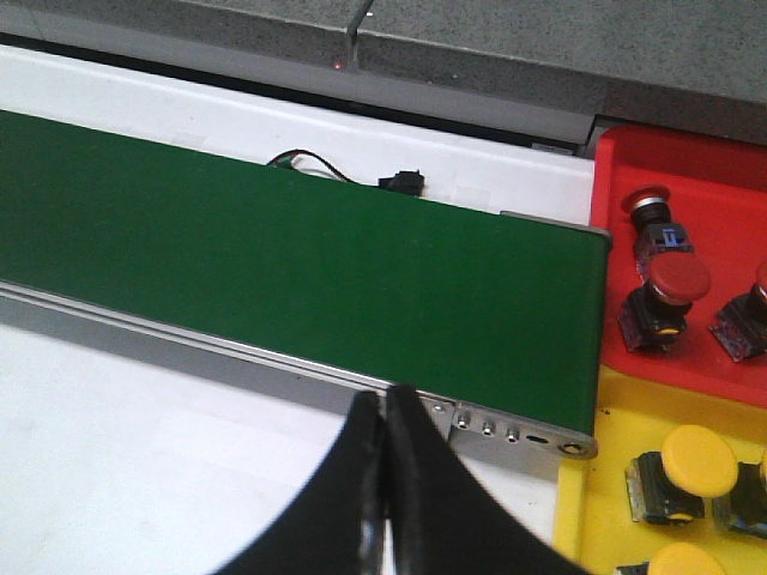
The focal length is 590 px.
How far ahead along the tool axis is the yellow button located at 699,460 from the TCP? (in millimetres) 159 mm.
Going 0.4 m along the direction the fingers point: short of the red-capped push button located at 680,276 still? No.
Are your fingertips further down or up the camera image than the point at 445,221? Down.
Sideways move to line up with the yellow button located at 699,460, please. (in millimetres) Right by 162 mm.
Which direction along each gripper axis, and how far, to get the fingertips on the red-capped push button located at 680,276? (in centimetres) Right by 18.7 cm; down by 6.4 cm; forward by 25.9 cm.
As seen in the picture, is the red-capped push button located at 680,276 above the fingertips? Yes.
